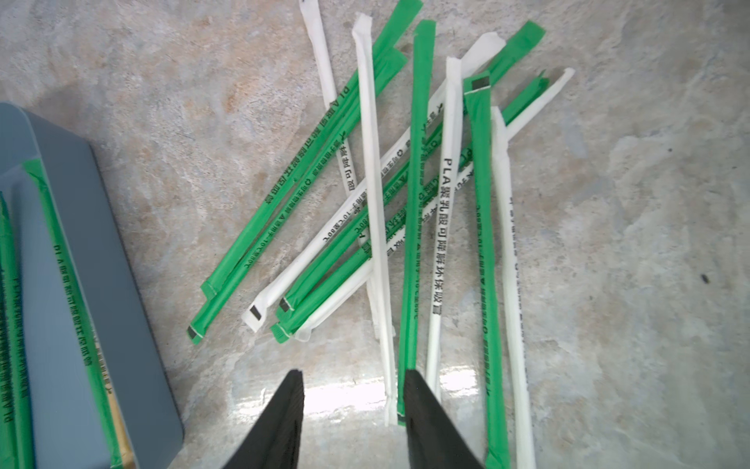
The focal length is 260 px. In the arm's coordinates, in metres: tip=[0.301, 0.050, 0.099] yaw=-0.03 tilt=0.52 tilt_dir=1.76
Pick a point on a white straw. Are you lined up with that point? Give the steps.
White straw: at (384, 308)
Spot straight below the gripper: (376, 322)
Error right in the picture ≈ 0.005 m
Error up in the picture ≈ 0.009 m
Picture right, in the arm's axes = (cos(yaw), sin(yaw)) = (cos(-0.03), sin(-0.03)) = (1.000, -0.030)
Picture up, in the arm's axes = (-sin(yaw), cos(yaw)) = (0.030, 1.000)
Move = error right × picture right + error up × picture up = 0.005 × (1.000, -0.030) + 0.009 × (0.030, 1.000) = (0.005, 0.009) m
Goal = tip + move = (0.301, 0.050) + (0.005, 0.009) = (0.306, 0.059) m
Length of the move = √(0.005² + 0.009²) = 0.010 m
Lined up (within 0.02 m)? 0.010 < 0.02, so yes
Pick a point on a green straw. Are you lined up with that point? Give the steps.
Green straw: at (97, 382)
Spot straight below the gripper: (376, 322)
Error right in the picture ≈ -0.212 m
Error up in the picture ≈ -0.051 m
Picture right, in the arm's axes = (cos(yaw), sin(yaw)) = (cos(-0.03), sin(-0.03)) = (1.000, -0.030)
Picture up, in the arm's axes = (-sin(yaw), cos(yaw)) = (0.030, 1.000)
Move = error right × picture right + error up × picture up = -0.212 × (1.000, -0.030) + (-0.051) × (0.030, 1.000) = (-0.214, -0.045) m
Goal = tip + move = (0.301, 0.050) + (-0.214, -0.045) = (0.087, 0.005) m
Length of the move = √((-0.214)² + (-0.045)²) = 0.219 m
Lined up (within 0.02 m)? 0.219 ≥ 0.02, so no
